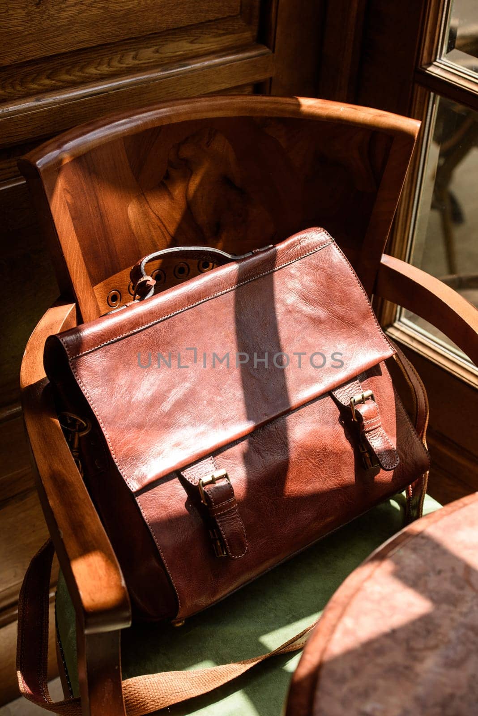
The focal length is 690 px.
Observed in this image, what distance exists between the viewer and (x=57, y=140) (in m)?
0.87

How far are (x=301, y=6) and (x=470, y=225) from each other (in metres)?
0.50

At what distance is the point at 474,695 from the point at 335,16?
113cm

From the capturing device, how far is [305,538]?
93 centimetres

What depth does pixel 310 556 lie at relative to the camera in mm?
995

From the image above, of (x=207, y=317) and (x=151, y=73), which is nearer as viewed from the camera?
(x=207, y=317)

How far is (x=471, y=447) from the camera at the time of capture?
136 cm

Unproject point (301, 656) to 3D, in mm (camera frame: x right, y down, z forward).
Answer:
(47, 224, 515)

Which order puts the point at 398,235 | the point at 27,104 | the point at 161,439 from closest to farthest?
the point at 161,439 < the point at 27,104 < the point at 398,235

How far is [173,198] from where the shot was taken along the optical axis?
102 cm

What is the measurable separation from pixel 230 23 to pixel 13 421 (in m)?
0.82

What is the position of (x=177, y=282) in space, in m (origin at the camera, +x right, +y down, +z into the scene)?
(-0.10, -0.12, 1.07)

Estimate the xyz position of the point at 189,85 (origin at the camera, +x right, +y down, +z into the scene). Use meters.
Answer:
(-0.08, -0.47, 1.18)

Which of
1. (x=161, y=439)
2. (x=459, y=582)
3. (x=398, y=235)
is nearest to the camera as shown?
(x=459, y=582)

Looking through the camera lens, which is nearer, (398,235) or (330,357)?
(330,357)

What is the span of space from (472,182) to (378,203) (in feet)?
1.03

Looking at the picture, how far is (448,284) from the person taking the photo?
1374 mm

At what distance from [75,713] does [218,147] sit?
0.79 meters

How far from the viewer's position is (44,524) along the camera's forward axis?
1.48m

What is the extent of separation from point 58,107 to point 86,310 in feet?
1.15

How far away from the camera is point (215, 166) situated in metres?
1.04

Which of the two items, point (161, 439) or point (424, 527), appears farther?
point (161, 439)

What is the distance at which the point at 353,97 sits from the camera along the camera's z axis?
4.36ft
